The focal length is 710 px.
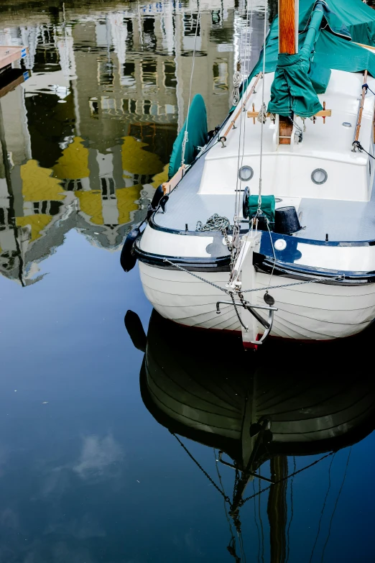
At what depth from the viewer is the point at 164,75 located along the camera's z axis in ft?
80.3

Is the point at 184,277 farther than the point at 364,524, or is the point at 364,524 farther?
the point at 184,277

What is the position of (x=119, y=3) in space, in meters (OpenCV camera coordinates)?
(-3.65, -14.94, 37.97)

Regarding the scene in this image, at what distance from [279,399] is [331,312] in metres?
1.22

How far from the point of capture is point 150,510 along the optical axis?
22.8 feet

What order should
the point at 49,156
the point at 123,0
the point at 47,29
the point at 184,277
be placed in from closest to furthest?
the point at 184,277 < the point at 49,156 < the point at 47,29 < the point at 123,0

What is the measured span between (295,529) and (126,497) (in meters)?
1.70

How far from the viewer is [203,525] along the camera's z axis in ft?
22.3

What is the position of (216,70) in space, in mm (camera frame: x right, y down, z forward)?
(1033, -7474, 25094)

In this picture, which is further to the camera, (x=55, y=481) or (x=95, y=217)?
(x=95, y=217)

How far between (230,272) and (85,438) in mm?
2496

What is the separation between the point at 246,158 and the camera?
9.84 meters

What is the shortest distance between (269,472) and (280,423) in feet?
2.59

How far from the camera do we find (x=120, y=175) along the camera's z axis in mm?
15547

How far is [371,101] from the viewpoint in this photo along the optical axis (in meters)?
11.9

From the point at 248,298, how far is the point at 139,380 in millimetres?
1862

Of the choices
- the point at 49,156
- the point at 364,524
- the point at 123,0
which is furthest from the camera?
the point at 123,0

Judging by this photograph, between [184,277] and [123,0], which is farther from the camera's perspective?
[123,0]

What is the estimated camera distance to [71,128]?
61.5ft

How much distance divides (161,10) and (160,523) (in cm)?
3304

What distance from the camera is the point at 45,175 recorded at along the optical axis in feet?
51.6

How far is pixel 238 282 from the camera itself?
26.2 feet

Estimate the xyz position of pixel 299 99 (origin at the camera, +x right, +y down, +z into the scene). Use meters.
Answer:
(1.53, -2.50, 9.71)
